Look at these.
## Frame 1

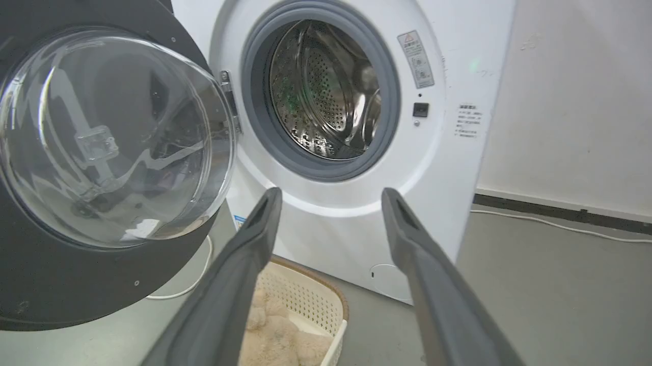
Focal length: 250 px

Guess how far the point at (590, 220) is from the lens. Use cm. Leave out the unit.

76.8

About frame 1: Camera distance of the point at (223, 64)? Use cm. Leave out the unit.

52.8

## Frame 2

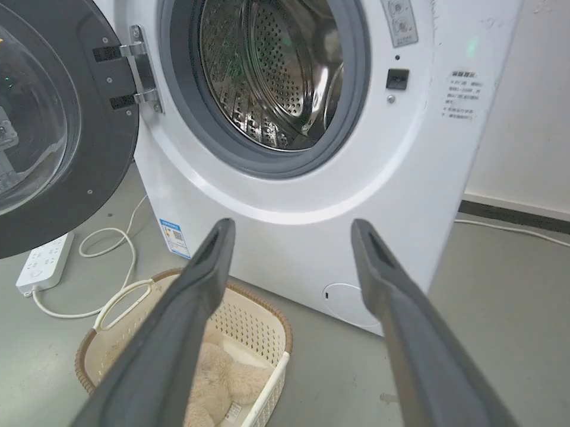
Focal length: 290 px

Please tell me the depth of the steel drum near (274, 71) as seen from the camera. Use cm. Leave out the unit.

73.1

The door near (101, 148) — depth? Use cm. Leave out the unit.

47.8

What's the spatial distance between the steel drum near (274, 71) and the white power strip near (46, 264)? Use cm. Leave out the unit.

79.3

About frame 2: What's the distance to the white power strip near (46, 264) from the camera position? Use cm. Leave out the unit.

76.7

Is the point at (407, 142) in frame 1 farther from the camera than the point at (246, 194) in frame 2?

no

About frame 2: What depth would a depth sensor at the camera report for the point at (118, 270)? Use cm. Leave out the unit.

77.1

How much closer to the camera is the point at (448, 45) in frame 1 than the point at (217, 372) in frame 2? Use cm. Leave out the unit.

13.1

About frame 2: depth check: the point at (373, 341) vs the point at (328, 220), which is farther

point at (373, 341)

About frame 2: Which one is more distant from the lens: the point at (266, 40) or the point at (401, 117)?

point at (266, 40)

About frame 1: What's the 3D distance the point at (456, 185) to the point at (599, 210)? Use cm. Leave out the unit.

75.3

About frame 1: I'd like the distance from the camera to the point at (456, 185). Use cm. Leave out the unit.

39.3

